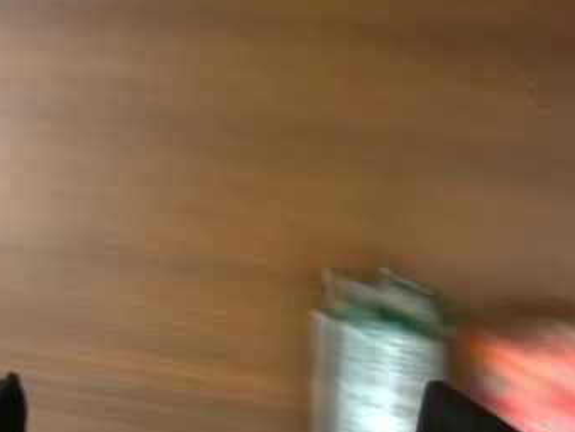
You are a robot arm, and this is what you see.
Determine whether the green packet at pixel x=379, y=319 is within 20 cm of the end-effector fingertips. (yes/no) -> yes
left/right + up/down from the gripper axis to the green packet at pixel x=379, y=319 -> right 5.8 cm, down 5.1 cm
